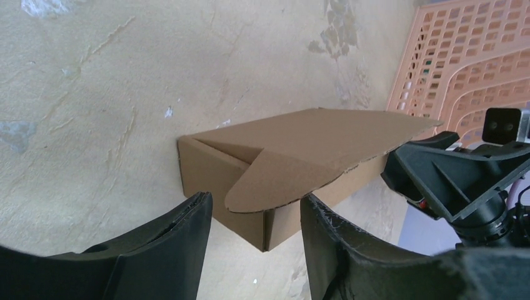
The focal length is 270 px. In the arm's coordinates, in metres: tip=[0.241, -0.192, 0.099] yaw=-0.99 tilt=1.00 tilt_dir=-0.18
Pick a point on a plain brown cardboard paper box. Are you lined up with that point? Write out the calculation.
Plain brown cardboard paper box: at (265, 160)
Spot straight below the gripper: (214, 184)
Gap right in the image ≈ 0.004 m
Gap up in the image ≈ 0.021 m
Image right, in the arm's axes = (cos(yaw), sin(yaw)) = (cos(-0.99), sin(-0.99)) = (0.549, -0.836)
Image up, in the arm's axes = (-sin(yaw), cos(yaw)) = (0.836, 0.549)
Move = gap right · image right + gap up · image up = 0.004 · (0.549, -0.836) + 0.021 · (0.836, 0.549) = (0.020, 0.008) m
Goal = tip + move = (0.241, -0.192) + (0.020, 0.008) = (0.261, -0.184) m
Length of the move = √(0.020² + 0.008²) = 0.022 m
Lined up (within 0.02 m)? 0.022 ≥ 0.02, so no
